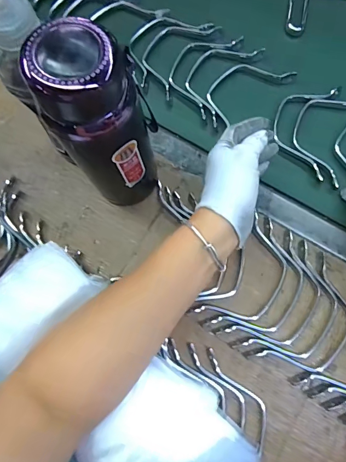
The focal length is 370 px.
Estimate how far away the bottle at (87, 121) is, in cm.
35.8
